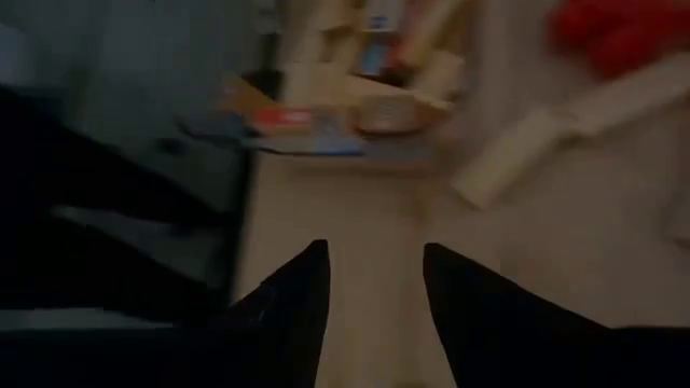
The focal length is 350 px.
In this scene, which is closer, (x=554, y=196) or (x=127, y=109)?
(x=554, y=196)

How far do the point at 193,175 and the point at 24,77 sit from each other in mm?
1419

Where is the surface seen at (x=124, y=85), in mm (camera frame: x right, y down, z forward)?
(-1052, -524, 1650)

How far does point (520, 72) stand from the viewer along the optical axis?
24.5 cm

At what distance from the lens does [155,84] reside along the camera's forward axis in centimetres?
157.2

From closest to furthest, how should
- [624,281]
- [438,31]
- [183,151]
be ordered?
1. [624,281]
2. [438,31]
3. [183,151]

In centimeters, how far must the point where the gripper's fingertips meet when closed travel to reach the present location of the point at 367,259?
14.6

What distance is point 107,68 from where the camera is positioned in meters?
1.728

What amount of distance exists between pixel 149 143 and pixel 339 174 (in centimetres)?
148.4

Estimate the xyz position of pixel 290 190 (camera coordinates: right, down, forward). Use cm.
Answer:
(-4.6, -0.5, 29.1)

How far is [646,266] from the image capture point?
194 mm

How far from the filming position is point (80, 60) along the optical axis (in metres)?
1.821

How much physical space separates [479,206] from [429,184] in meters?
0.037

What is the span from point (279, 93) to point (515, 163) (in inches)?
7.76

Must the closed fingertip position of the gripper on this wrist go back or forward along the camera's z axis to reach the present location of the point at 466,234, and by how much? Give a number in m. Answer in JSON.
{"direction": "forward", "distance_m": 0.123}

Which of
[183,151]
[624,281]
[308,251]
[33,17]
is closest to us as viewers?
[308,251]

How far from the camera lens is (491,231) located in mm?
227

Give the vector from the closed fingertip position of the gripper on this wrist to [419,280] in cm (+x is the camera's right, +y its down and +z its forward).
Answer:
(4.0, 3.9, 12.7)

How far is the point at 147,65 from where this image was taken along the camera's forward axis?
5.337 feet

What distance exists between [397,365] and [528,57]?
0.230 m

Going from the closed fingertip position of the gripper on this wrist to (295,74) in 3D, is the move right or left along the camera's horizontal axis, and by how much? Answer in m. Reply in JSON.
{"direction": "left", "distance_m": 0.048}

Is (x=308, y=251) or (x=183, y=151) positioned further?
(x=183, y=151)

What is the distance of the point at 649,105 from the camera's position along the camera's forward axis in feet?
0.689

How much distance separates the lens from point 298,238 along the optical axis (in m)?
0.277

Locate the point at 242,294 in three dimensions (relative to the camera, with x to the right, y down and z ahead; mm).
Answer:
(-84, 80, 283)

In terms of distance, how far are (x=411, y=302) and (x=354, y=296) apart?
4.1 centimetres
